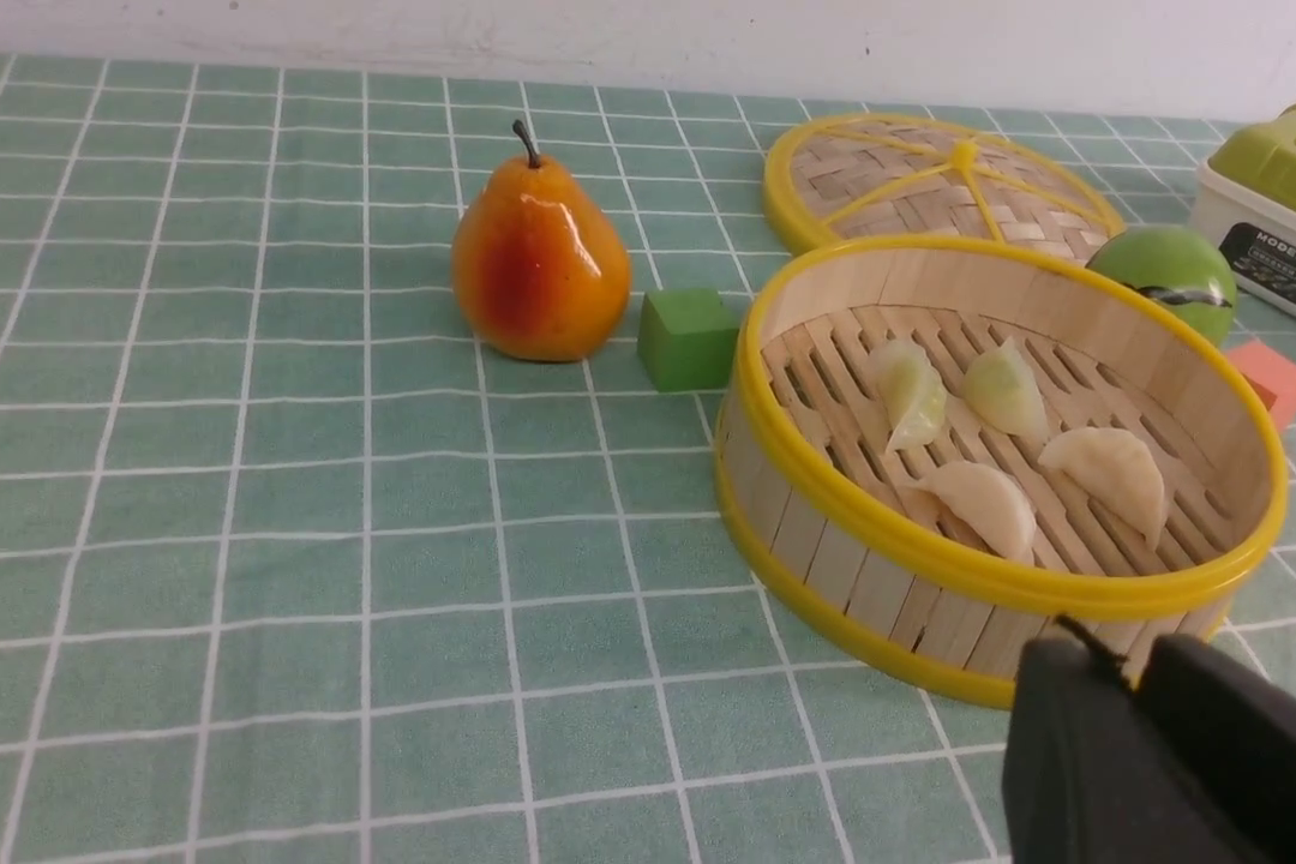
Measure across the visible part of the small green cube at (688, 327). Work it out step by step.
Actual size ≈ 4.7 cm
Opposite edges: (688, 289), (688, 390)
Size in the image = 390 - 289 = 101 px
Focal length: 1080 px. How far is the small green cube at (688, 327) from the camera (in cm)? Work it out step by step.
Distance = focal length * actual size / size in the image = 1080 * 4.7 / 101 = 50.3 cm
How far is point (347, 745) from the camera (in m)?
0.341
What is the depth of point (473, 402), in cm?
47.3
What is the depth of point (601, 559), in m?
0.416
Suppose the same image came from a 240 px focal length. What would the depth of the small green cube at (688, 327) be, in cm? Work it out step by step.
Distance = focal length * actual size / size in the image = 240 * 4.7 / 101 = 11.2 cm
